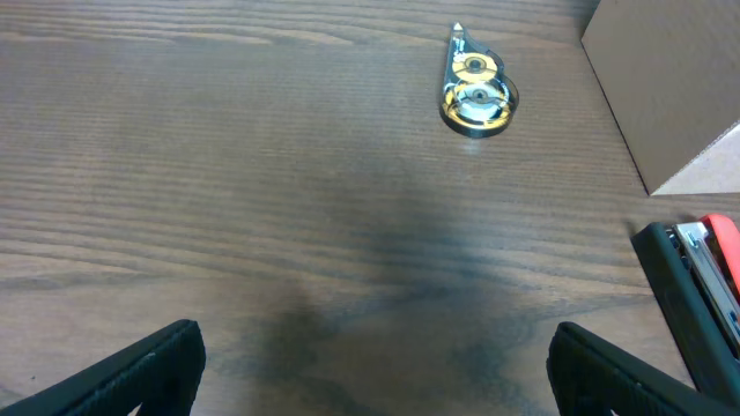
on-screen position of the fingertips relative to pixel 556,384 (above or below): Above.
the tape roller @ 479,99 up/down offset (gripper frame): Up: 31 millimetres.
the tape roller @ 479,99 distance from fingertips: 178 millimetres.
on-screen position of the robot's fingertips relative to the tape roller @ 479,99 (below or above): Below.
